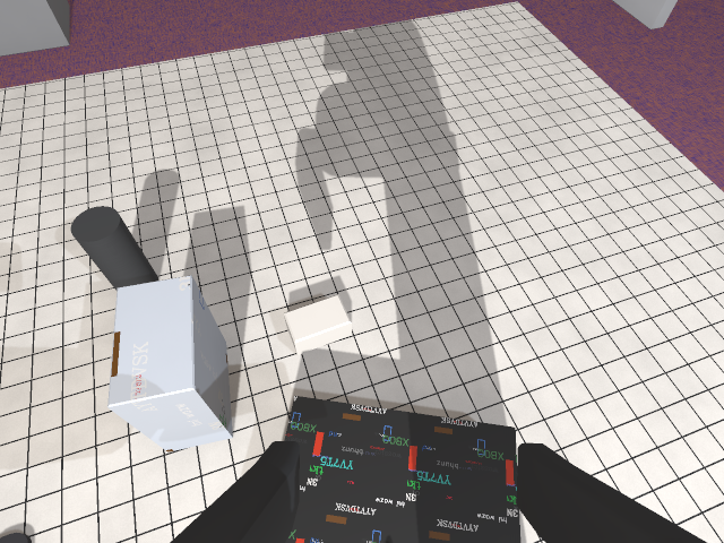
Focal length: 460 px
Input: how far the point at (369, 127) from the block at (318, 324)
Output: Around 23 cm.
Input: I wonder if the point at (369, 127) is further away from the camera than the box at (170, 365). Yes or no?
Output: Yes
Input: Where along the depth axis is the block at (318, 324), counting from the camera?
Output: 31 cm.
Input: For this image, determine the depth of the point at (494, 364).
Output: 32 cm from the camera.
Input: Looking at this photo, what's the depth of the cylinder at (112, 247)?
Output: It's 29 cm away.
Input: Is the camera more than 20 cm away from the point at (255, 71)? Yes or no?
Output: Yes
